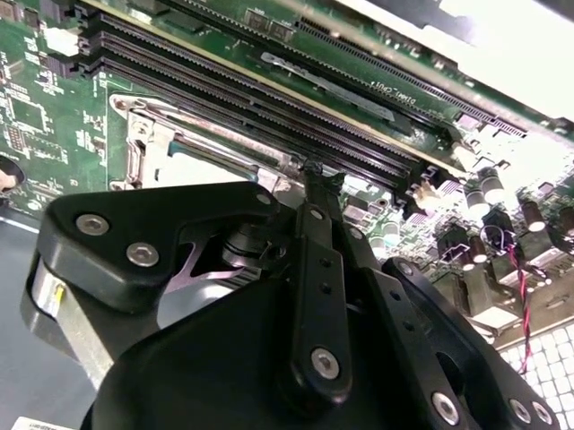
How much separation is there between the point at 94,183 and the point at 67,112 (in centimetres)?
4.4

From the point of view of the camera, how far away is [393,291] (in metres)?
0.093

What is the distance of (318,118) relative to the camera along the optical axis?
144 mm

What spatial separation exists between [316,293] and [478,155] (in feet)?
0.344

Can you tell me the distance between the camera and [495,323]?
174 millimetres

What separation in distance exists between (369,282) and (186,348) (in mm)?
52

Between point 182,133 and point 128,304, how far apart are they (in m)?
0.101

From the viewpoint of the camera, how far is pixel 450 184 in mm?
132

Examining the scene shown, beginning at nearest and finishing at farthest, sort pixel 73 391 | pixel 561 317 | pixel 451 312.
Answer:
pixel 451 312 < pixel 561 317 < pixel 73 391

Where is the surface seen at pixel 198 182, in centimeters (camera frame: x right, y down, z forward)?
(-4.1, -1.5, 17.0)

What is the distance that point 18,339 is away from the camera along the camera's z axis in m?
0.190

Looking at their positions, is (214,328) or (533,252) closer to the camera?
(214,328)

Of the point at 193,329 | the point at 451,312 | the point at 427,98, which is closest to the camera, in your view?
the point at 193,329

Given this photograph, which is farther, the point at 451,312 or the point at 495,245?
the point at 495,245

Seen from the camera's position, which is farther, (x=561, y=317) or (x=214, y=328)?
(x=561, y=317)

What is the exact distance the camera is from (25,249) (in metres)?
0.219

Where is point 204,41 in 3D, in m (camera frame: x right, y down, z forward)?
(-0.023, -0.050, 0.103)

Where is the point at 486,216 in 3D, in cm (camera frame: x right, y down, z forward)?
(9.3, 0.1, 16.3)

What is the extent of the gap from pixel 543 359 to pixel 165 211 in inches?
6.69

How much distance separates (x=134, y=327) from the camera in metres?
0.069

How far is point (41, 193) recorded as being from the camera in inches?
8.31

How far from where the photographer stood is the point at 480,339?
97mm

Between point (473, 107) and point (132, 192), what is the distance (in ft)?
0.358
